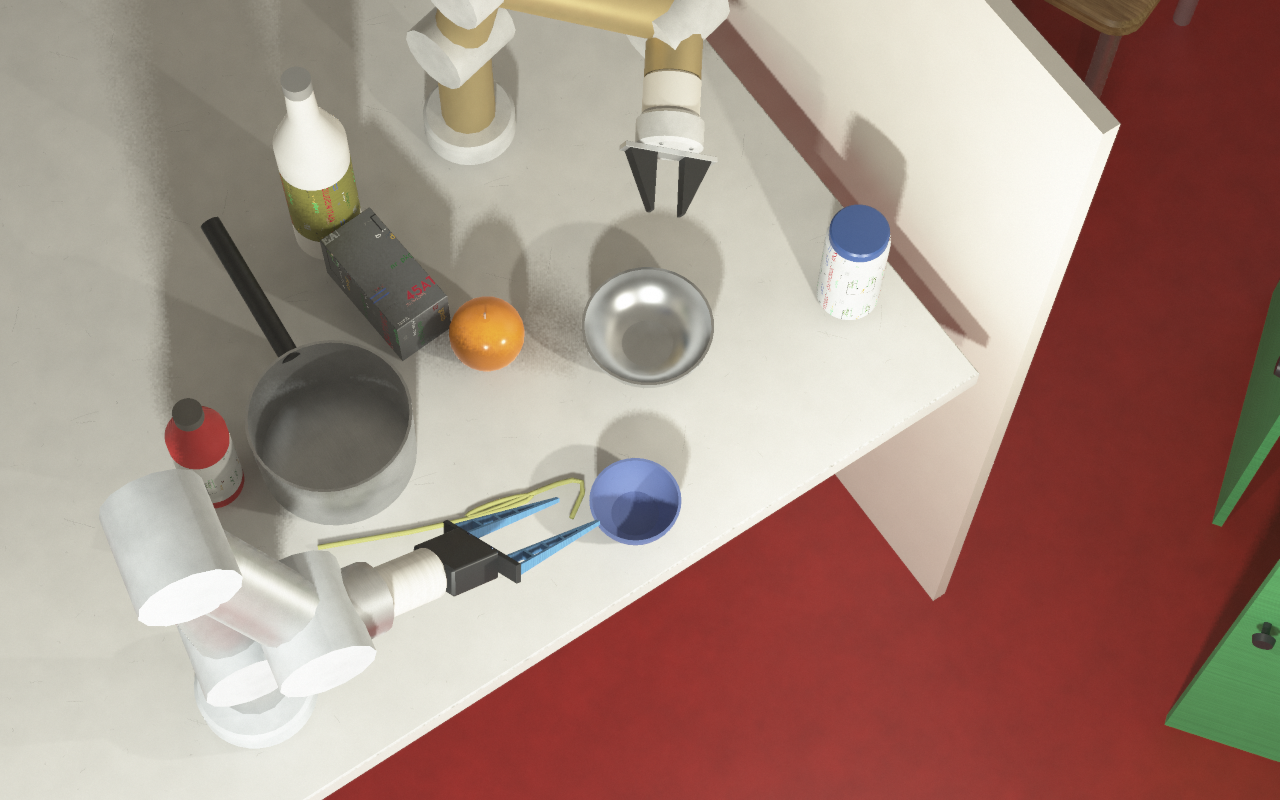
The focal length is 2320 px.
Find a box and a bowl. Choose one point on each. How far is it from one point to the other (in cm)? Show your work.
Box: at (386, 283), depth ≈ 243.9 cm
Bowl: at (635, 501), depth ≈ 241.1 cm
Offset in the image plane ≈ 34.8 cm
Depth offset = 243.9 − 241.1 = 2.8 cm
Total distance = √(offset in the image plane² + depth offset²) = √(34.8² + 2.8²) = 34.9 cm
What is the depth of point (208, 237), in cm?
241.0
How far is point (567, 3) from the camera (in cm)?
233.6
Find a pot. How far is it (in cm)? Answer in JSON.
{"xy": [322, 415], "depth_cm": 244.9}
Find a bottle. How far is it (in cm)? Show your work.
Pixel: (313, 165)
Edges: (279, 170), (349, 152)
Size in the image = √((349 − 279)² + (170 − 152)²) = 72 px
Real size ≈ 7.3 cm
Depth = focal length × real size / size in the image = 2320 × 7.3 / 72 = 235.2 cm
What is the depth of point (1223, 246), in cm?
342.4
